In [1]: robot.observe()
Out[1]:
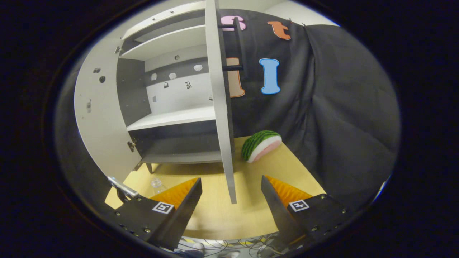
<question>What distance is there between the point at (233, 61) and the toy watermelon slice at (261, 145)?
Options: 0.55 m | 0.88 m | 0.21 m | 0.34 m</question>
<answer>0.55 m</answer>
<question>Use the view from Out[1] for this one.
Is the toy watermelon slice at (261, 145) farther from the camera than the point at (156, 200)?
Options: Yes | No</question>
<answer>Yes</answer>
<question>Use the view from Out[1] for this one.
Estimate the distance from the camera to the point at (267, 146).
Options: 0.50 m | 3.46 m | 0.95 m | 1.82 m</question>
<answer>0.50 m</answer>
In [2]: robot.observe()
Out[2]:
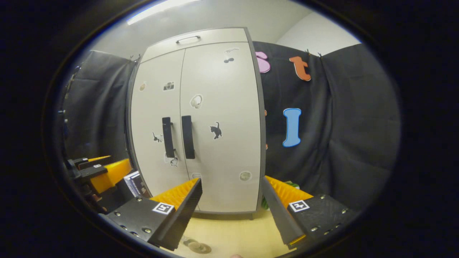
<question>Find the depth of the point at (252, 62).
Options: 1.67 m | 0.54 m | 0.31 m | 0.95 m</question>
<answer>0.31 m</answer>
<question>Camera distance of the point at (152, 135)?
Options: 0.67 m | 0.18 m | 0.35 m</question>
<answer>0.35 m</answer>
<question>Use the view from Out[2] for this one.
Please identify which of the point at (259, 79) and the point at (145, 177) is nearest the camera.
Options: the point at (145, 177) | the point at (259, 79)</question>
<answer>the point at (259, 79)</answer>
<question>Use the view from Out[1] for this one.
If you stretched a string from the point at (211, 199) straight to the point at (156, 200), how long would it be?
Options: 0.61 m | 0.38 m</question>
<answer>0.38 m</answer>
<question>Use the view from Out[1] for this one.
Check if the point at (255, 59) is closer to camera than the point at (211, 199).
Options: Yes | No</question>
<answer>No</answer>
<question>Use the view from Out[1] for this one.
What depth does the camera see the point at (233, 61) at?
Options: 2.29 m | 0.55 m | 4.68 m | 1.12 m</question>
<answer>0.55 m</answer>
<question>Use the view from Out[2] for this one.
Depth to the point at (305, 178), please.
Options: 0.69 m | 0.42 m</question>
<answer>0.69 m</answer>
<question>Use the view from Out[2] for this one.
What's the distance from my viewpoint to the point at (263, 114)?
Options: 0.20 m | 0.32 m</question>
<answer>0.32 m</answer>
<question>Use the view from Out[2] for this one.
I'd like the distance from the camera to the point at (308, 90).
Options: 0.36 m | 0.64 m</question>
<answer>0.64 m</answer>
